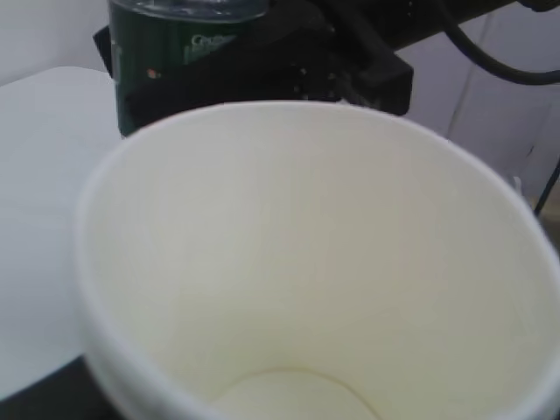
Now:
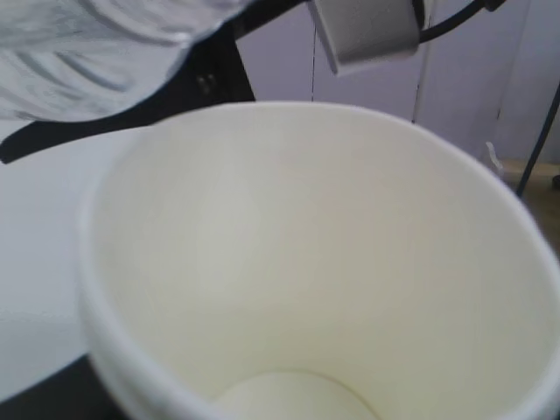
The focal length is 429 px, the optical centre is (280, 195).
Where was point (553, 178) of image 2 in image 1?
out of view
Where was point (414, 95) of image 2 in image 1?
[450, 118]
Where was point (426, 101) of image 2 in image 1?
[461, 126]
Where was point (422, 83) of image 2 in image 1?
[459, 107]
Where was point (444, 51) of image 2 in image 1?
[486, 79]
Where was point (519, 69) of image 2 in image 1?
[559, 108]
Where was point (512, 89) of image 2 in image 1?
[549, 127]
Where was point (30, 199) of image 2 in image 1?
[99, 142]
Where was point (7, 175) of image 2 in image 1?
[78, 119]
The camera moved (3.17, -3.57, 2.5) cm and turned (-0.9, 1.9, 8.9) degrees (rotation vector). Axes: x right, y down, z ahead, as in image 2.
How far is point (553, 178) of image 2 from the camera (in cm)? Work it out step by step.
Same point in image 1: out of view, so can't triangulate
Depth ≈ 199.5 cm
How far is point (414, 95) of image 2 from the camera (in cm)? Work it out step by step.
Same point in image 1: (450, 118)
Lens distortion: small
With the camera's turn undone = (450, 118) rotated by (0.9, -1.9, -8.9) degrees = (420, 88)
Shift in y = 88 − 95 = -7 px, too small to triangulate
Depth ≈ 181.2 cm
